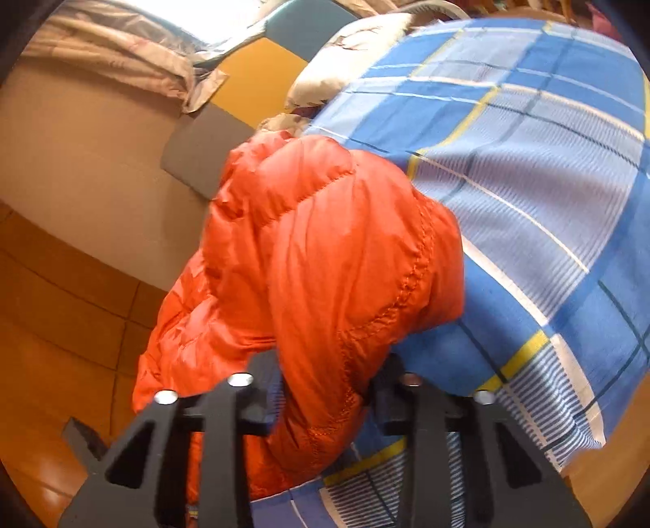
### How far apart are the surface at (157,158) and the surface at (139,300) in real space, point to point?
I'd say 985 mm.

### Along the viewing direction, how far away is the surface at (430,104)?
Depth: 203 mm.

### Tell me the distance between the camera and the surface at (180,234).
It's roughly 1463 mm from the lens.

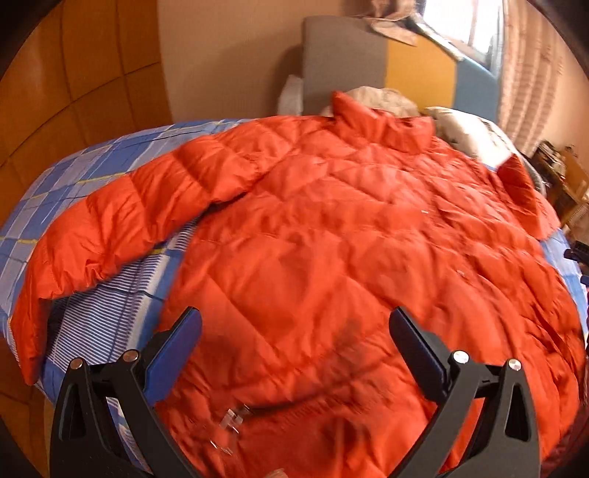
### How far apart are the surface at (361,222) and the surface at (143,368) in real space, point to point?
I'd say 187 mm.

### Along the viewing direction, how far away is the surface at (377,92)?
Depth: 719 mm.

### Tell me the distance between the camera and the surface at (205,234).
It's roughly 196 mm from the lens.

